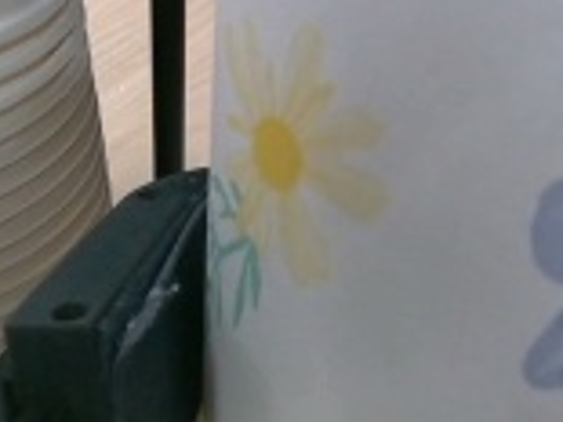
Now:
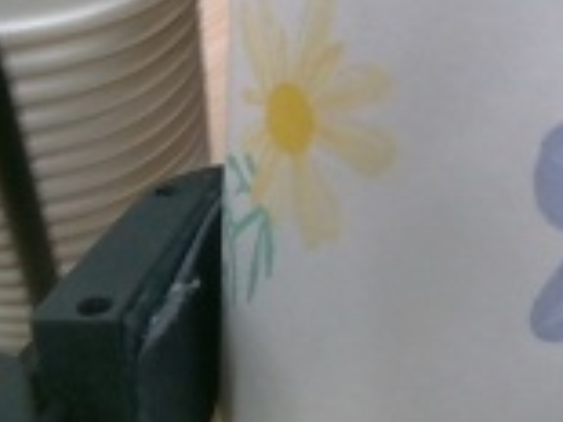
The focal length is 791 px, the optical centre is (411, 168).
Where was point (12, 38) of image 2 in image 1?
out of view
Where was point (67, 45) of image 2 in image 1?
out of view
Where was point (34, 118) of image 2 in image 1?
out of view
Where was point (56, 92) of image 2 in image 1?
out of view
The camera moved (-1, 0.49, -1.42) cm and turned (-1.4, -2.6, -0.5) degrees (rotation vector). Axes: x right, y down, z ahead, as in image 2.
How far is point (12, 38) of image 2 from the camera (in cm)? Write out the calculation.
Match in image 1: out of view, so can't triangulate
Estimated depth ≈ 12.2 cm
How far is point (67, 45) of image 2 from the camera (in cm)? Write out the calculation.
Match in image 1: out of view, so can't triangulate
Estimated depth ≈ 12.7 cm
